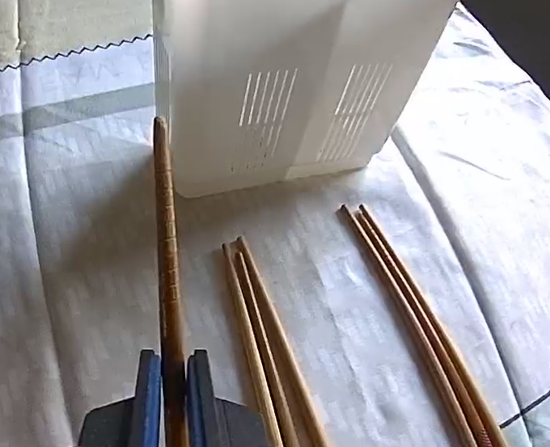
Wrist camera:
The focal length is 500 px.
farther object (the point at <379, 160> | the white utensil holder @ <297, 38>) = point at <379, 160>
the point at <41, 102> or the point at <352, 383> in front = point at <352, 383>
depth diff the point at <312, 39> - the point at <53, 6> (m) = -0.162
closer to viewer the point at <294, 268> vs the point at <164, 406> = point at <164, 406>
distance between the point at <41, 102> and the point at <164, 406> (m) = 0.262
